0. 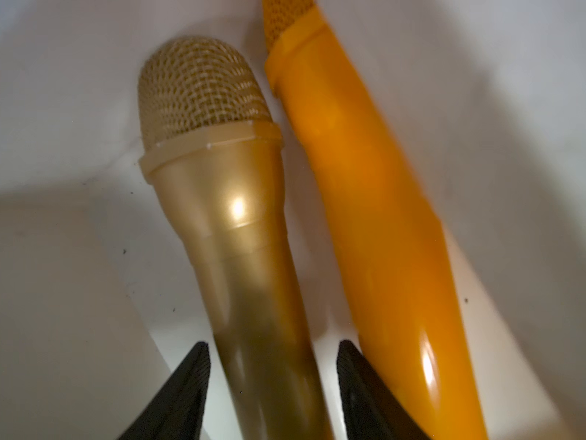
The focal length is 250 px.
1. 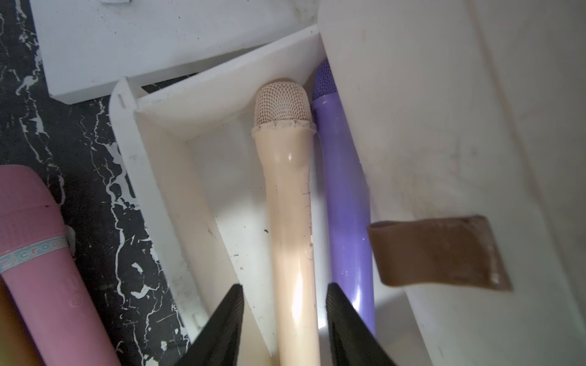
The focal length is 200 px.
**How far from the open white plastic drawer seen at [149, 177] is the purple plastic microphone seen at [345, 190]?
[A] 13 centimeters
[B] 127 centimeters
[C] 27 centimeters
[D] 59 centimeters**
A

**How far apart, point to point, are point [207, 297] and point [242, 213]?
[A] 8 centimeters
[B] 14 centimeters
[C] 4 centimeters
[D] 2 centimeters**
A

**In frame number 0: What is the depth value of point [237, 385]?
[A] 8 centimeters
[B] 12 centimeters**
A

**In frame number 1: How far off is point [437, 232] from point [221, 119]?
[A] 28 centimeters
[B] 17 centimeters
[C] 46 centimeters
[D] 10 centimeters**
B

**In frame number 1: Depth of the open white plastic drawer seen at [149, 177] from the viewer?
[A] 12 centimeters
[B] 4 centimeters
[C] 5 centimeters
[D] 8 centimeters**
A

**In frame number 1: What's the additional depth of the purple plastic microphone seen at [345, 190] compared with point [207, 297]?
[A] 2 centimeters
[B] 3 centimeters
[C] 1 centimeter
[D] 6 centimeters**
B

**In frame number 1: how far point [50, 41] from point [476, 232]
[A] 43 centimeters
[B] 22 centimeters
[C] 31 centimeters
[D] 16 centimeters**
C

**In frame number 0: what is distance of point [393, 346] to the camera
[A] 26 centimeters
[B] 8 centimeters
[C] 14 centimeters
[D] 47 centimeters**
B

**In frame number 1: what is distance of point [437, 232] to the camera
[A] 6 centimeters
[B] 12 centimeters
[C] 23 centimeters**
A

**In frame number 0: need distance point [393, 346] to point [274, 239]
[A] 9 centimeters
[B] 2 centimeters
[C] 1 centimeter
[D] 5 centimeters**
D

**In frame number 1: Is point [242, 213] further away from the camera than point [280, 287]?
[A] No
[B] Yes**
B

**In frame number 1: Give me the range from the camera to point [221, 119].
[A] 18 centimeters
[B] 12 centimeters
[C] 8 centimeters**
A

